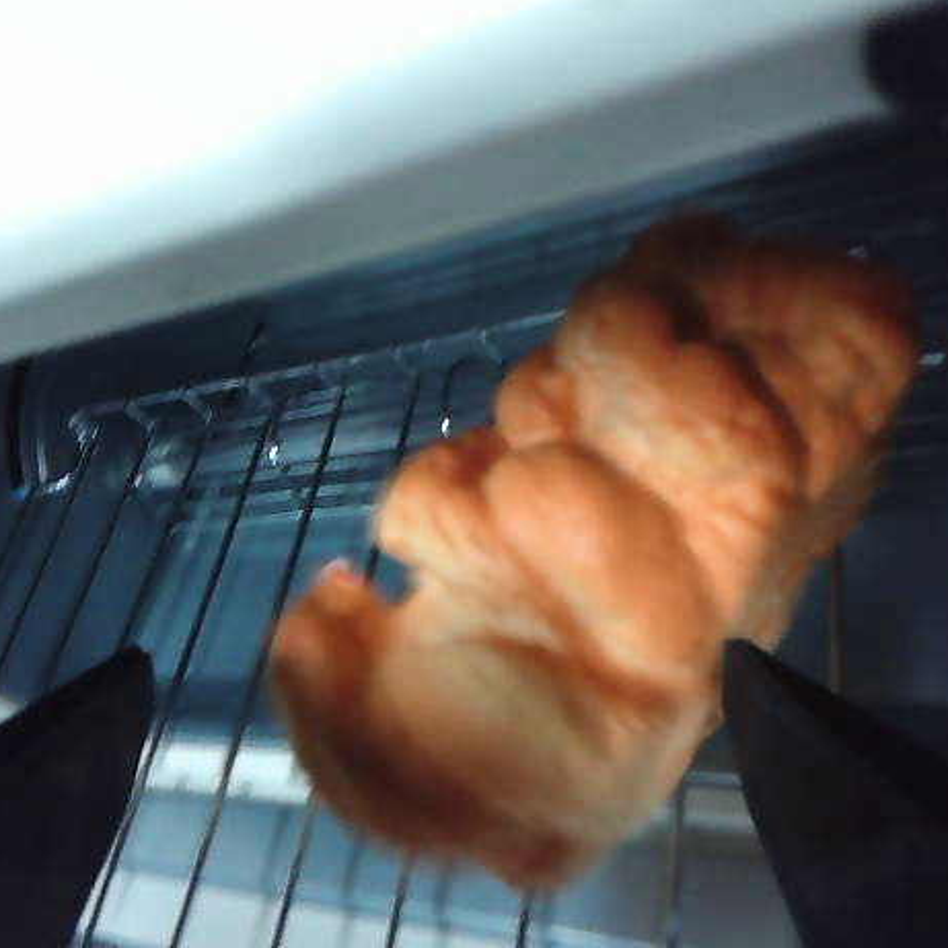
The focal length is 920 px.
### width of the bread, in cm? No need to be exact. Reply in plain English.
Side to side, the width of the bread is about 4 cm.

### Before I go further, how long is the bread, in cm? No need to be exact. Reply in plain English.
Measured along its longest side, the bread is about 10 cm.

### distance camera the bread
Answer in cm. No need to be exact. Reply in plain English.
The range from the camera to the bread is 11 cm.

